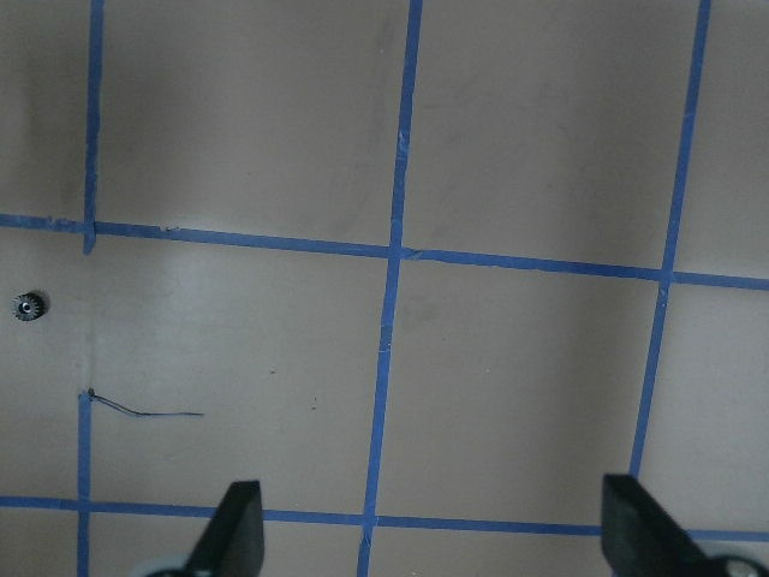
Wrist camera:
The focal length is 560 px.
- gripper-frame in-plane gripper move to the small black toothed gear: left: 29.9 centimeters, up: 1.1 centimeters
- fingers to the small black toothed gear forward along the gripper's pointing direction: 29.0 centimeters
